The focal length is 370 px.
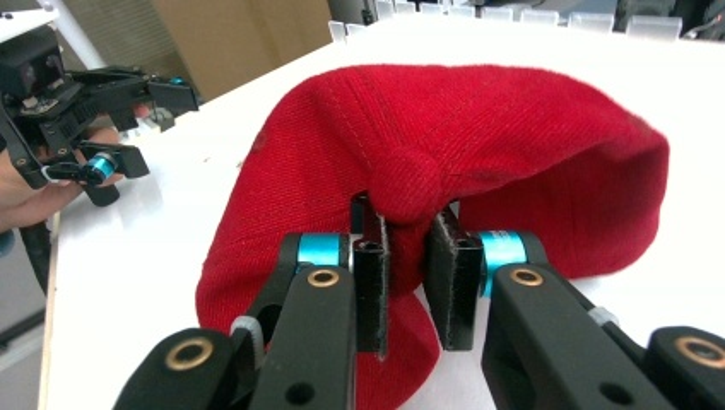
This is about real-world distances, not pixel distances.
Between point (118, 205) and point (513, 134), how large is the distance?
0.370 m

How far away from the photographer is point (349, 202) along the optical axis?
104 millimetres

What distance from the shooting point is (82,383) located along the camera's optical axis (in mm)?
207

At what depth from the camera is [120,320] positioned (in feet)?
0.779

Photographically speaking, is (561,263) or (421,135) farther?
(561,263)

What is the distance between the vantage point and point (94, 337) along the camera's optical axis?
23.1cm

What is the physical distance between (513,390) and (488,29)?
46.8cm

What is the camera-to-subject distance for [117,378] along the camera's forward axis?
0.204 m

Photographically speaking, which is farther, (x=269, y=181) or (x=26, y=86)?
(x=26, y=86)

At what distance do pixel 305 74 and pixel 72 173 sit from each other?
0.305 m

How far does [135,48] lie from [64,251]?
7.073ft

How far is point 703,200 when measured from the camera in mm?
197

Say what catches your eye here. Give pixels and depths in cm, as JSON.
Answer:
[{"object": "top button", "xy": [402, 185], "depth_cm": 9.1}]

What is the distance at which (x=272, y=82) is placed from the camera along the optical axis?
19.24 inches

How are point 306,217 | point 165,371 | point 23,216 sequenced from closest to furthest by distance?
point 165,371 < point 306,217 < point 23,216

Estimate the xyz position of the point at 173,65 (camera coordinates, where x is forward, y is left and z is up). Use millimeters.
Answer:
(2145, 1095, 806)

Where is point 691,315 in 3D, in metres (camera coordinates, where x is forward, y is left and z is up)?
(0.157, -0.140, -0.047)

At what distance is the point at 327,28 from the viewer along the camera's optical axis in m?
1.920
